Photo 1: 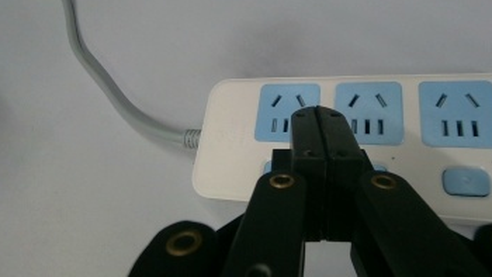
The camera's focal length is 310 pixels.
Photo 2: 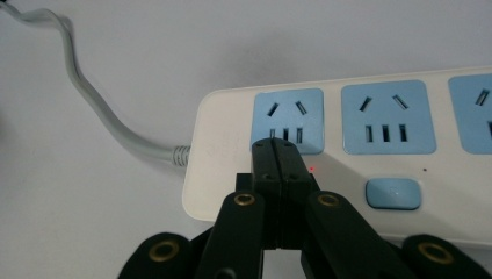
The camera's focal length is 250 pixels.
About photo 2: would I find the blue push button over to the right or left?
right
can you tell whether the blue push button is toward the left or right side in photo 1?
right
